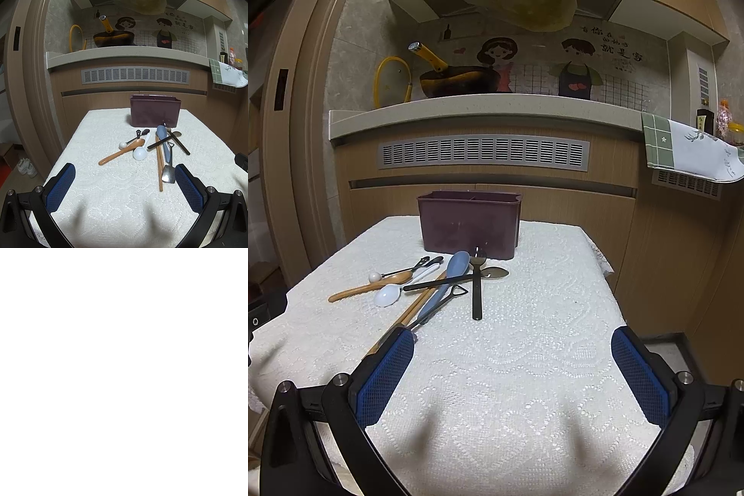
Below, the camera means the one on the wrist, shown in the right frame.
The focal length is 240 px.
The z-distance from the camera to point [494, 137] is 55 cm.
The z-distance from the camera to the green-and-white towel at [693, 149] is 41 cm.
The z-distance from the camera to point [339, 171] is 64 cm.
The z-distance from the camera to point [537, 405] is 17 cm.
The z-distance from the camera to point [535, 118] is 52 cm.
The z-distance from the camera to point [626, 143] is 50 cm.
